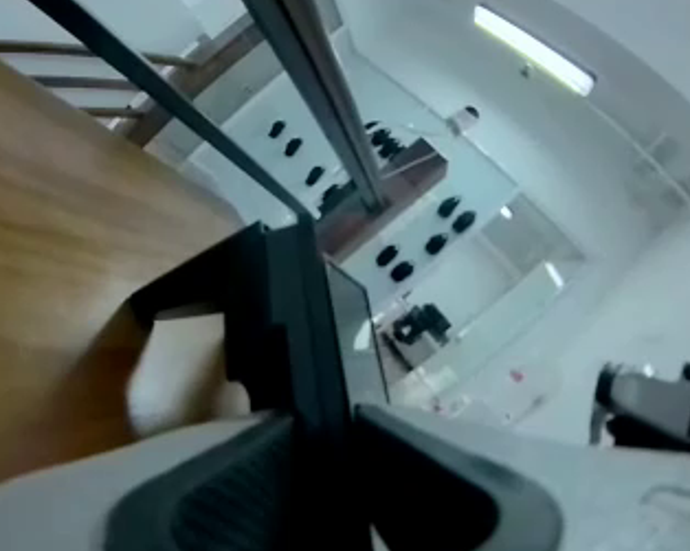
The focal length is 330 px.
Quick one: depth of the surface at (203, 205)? 37.5 cm
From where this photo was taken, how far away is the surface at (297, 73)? 48.3 cm
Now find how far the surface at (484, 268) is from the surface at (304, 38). 360.9 cm
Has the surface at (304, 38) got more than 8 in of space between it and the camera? Yes
